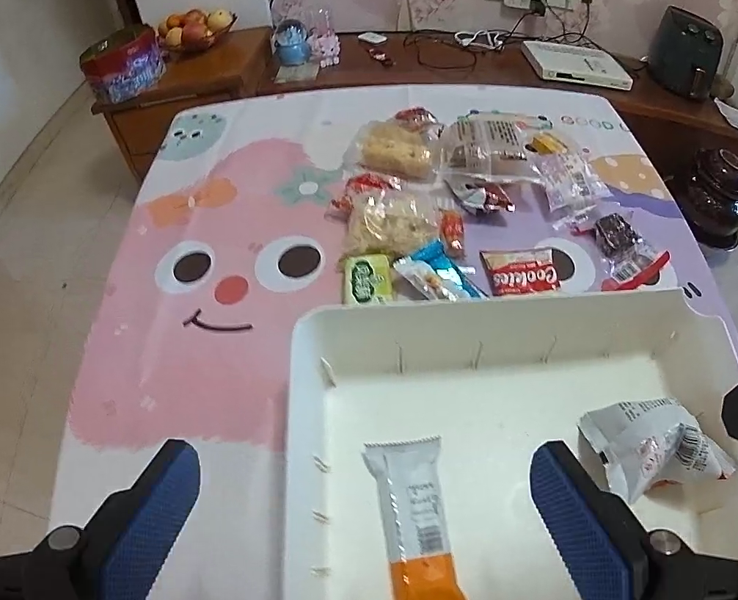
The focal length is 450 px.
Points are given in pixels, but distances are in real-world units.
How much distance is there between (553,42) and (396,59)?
602mm

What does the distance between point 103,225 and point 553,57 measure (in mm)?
1676

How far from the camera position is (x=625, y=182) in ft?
1.563

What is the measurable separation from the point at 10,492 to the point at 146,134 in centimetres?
114.3

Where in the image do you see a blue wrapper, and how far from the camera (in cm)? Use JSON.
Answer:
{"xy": [439, 271], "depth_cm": 38.0}

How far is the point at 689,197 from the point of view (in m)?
1.175

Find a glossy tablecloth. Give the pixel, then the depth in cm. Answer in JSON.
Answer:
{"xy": [187, 356], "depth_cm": 37.6}

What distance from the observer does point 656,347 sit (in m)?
0.335

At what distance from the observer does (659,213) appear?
0.447 metres

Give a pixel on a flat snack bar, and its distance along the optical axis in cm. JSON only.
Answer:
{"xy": [417, 523], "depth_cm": 27.0}

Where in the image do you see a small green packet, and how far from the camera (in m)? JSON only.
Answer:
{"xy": [364, 279], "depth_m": 0.389}

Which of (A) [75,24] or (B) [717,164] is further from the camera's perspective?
(A) [75,24]

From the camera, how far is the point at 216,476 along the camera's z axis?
314mm

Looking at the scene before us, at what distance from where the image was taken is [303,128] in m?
0.557

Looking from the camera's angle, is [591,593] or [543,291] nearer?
[591,593]

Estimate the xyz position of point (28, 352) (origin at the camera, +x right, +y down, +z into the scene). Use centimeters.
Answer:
(-111.6, 15.5, 117.1)

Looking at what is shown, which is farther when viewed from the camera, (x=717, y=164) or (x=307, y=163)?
(x=717, y=164)

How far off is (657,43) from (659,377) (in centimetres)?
154.2

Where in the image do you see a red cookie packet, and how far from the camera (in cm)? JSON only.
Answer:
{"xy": [521, 271], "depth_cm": 39.0}

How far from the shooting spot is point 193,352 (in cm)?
37.8

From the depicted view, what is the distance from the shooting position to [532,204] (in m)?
0.456

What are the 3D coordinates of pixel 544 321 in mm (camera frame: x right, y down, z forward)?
(126, 14, 306)

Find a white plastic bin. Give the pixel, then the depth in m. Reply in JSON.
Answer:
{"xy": [509, 333], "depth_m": 0.315}
